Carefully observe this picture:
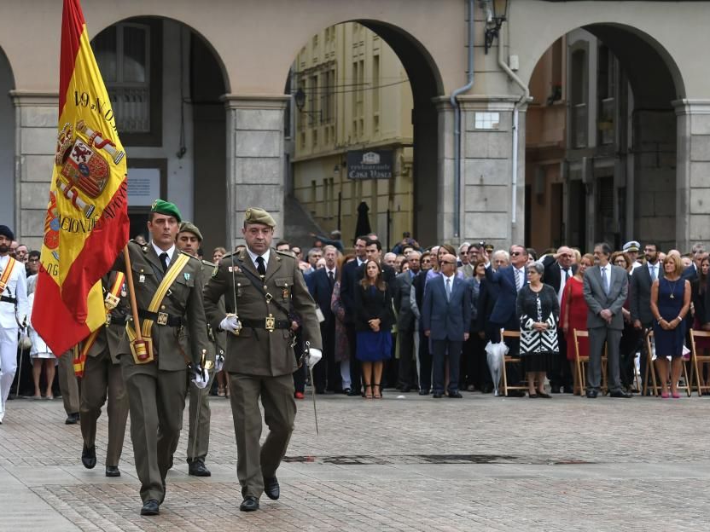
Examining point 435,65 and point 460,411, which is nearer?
point 460,411

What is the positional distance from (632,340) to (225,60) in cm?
1017

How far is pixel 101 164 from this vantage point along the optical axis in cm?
1277

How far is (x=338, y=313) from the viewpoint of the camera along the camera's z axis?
2291cm

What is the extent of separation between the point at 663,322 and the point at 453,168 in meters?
8.73

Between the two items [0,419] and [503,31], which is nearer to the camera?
[0,419]

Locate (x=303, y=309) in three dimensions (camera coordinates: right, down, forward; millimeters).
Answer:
(-364, 310, 12218)

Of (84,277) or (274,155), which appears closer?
(84,277)

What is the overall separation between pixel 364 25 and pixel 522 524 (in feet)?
73.8

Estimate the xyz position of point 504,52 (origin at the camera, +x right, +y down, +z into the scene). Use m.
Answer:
(2.70, -3.85, 31.21)

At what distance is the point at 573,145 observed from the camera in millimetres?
45543

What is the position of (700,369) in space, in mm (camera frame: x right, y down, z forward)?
(4748, 1426, 23853)

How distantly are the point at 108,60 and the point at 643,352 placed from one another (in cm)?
1592

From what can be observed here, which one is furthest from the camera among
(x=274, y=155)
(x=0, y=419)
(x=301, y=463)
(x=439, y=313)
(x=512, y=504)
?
(x=274, y=155)

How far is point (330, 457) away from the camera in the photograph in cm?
1511

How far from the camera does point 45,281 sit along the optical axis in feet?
45.8

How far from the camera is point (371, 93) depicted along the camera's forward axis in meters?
55.1

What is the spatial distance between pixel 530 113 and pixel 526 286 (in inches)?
1040

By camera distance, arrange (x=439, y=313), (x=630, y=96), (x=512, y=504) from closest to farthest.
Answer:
(x=512, y=504), (x=439, y=313), (x=630, y=96)

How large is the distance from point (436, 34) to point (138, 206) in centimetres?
785

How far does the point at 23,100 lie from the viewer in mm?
29458

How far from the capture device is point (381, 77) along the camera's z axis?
177ft

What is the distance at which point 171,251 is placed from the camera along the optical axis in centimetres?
1211
